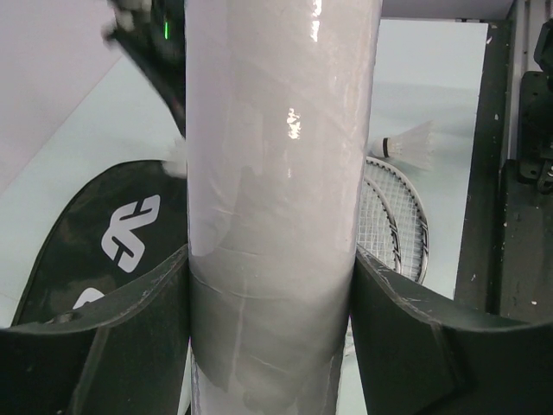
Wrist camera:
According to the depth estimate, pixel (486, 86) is 507mm from the camera.
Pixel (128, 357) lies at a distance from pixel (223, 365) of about 45mm.
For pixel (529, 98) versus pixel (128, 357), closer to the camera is pixel (128, 357).
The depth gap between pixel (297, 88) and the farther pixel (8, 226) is 431mm.
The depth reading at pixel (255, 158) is 91mm.
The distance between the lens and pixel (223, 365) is 111mm.
